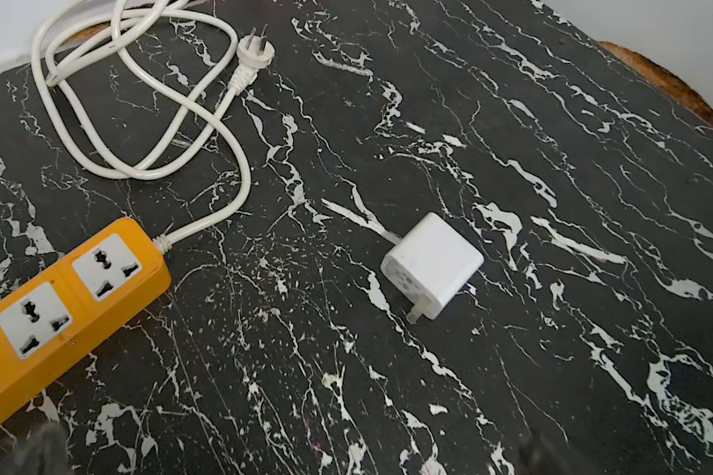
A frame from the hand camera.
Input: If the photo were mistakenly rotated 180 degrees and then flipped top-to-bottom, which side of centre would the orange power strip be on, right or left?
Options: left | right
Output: right
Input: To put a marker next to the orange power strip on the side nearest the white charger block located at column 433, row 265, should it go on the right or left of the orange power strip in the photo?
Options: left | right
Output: right
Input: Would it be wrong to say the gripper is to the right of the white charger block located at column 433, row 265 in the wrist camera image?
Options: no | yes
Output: yes
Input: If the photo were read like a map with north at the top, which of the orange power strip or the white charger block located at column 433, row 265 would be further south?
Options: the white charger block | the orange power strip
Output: the orange power strip
